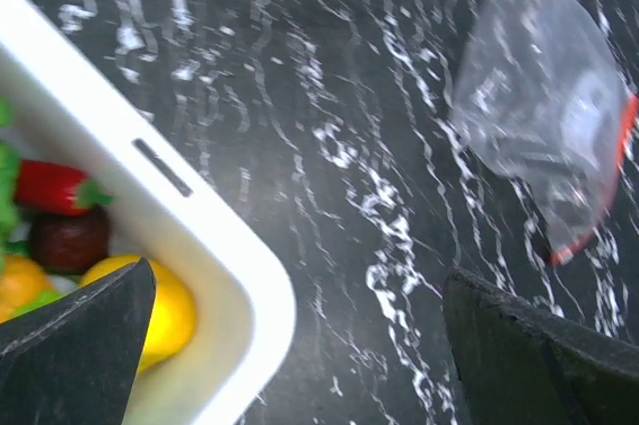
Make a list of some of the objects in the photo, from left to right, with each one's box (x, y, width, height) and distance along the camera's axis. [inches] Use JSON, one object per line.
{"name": "red chili pepper", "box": [15, 160, 97, 55], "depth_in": 11.0}
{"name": "yellow lemon", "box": [80, 255, 116, 117], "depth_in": 11.8}

